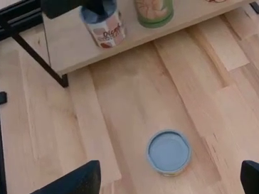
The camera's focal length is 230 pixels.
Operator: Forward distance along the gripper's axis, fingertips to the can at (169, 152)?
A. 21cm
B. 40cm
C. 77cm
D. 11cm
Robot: A
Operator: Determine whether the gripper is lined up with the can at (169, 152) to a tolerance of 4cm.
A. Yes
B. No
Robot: B
